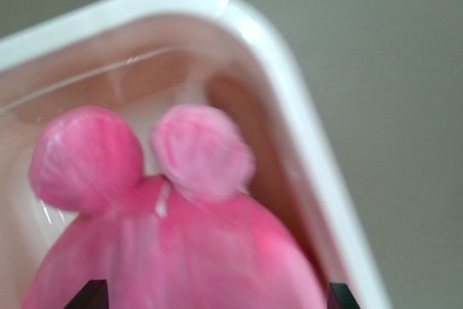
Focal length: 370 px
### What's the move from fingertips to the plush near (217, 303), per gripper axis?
Left: 0.1 inches; down: 0.4 inches; forward: 0.4 inches

